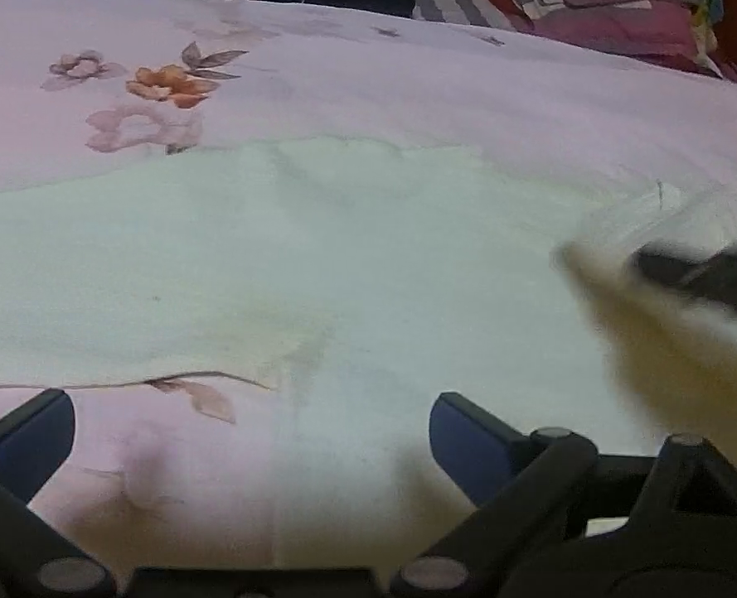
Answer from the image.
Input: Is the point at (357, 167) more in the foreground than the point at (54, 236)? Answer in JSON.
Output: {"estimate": false}
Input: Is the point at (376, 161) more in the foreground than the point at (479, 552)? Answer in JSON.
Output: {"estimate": false}
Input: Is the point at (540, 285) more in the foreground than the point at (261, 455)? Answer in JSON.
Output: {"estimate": false}
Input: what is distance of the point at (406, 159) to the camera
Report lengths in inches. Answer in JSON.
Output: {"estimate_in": 14.4}
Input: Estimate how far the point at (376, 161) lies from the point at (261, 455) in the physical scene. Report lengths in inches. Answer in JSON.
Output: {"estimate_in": 7.7}
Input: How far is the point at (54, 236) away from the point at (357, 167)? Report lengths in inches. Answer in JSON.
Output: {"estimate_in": 6.8}
